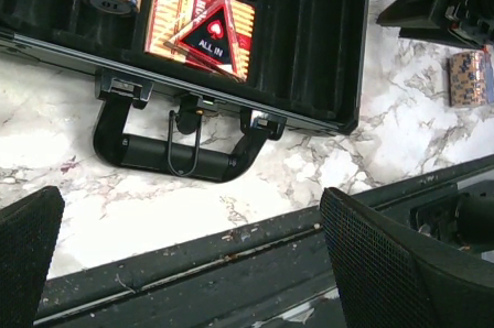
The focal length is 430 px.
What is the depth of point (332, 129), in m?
0.382
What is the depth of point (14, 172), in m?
0.289
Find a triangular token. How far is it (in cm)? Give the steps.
Pixel: (207, 40)
Edge pixels: (195, 18), (239, 69)
Apparent size = √((239 − 195)² + (69 − 18)²) = 67 px
Physical size ≈ 5.2 cm
Depth = focal length × physical size ÷ apparent size = 430 × 5.2 ÷ 67 = 33.4 cm
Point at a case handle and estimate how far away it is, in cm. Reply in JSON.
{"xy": [133, 152], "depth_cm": 31.2}
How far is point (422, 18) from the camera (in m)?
0.402
